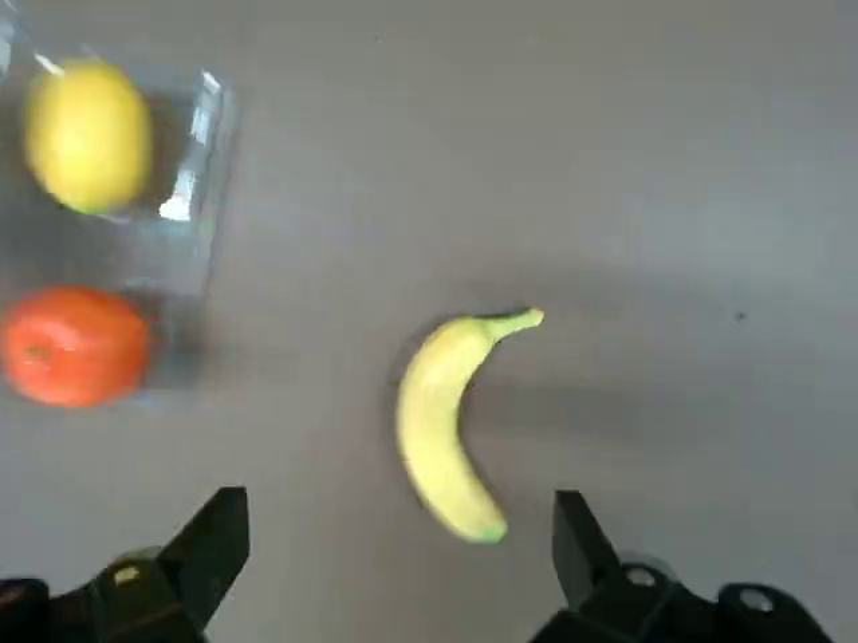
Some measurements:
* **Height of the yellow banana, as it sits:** 21mm
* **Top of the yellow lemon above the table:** 72mm
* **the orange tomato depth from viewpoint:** 287mm
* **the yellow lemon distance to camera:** 278mm
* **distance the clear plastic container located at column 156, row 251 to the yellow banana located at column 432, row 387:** 208mm
